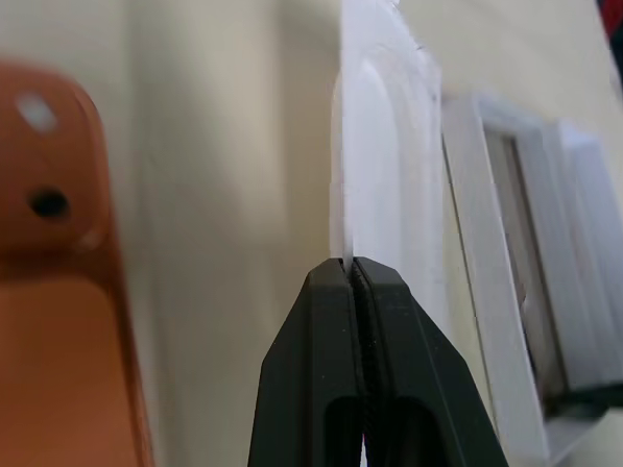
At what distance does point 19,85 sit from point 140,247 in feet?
0.15

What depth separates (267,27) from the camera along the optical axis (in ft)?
0.53

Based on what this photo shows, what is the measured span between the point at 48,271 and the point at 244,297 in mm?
55

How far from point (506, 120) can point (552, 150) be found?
0.160ft

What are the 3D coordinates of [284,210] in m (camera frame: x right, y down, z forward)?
(-0.010, -0.008, 0.147)

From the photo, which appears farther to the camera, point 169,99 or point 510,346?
point 510,346

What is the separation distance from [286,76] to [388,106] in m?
0.04

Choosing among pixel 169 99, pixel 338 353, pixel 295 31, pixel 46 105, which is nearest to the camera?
pixel 338 353

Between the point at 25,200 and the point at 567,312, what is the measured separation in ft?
0.98

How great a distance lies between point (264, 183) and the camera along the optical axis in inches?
5.68

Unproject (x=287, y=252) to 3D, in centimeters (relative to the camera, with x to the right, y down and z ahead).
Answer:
(-0.8, 0.7, 14.4)

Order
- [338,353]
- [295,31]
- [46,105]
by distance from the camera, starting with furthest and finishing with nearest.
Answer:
[295,31]
[46,105]
[338,353]

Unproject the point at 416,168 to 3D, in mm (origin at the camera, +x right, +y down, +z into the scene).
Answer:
(45, -28, 176)

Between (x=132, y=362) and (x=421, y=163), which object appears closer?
(x=132, y=362)

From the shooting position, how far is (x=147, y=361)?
0.10 m

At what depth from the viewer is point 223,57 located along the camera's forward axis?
0.479 feet

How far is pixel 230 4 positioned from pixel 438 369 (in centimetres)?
14.9

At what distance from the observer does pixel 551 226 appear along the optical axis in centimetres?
28.2

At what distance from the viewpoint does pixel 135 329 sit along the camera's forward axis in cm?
10.5

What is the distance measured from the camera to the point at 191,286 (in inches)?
4.67

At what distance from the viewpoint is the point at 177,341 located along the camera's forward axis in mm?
112

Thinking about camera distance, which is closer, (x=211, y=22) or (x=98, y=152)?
(x=98, y=152)

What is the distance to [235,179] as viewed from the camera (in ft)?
0.45
